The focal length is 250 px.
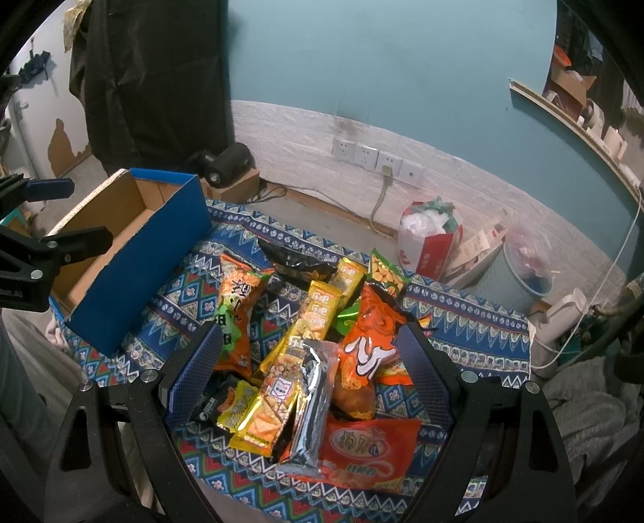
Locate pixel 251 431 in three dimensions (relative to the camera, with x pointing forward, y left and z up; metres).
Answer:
(0.200, 0.060, -0.171)

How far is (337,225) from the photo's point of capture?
1008 mm

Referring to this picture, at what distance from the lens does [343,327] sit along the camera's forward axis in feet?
0.99

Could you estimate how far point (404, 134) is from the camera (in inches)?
26.98

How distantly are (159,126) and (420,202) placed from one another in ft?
3.10

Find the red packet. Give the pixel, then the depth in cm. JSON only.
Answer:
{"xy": [362, 447], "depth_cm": 21.2}

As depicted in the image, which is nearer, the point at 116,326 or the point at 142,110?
the point at 116,326

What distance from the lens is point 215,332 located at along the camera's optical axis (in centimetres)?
9.9

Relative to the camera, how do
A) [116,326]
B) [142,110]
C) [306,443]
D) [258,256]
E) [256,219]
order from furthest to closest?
1. [142,110]
2. [256,219]
3. [258,256]
4. [116,326]
5. [306,443]

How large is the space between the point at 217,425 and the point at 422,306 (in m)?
0.33

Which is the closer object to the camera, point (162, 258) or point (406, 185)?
point (162, 258)

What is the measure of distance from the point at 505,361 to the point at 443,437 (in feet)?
0.54

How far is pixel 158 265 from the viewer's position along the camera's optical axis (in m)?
0.33

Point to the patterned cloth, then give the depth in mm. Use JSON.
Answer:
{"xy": [463, 322], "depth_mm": 334}

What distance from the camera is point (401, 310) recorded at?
26.1 centimetres

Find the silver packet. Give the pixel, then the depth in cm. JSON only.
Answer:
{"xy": [316, 402], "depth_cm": 21.6}

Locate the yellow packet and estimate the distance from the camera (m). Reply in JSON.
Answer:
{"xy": [278, 386], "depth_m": 0.232}

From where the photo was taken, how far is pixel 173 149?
78.5 cm

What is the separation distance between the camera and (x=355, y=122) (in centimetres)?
73.9

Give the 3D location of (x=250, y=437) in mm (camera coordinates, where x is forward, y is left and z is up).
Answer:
(196, 62, -177)

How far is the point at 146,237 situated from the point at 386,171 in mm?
771
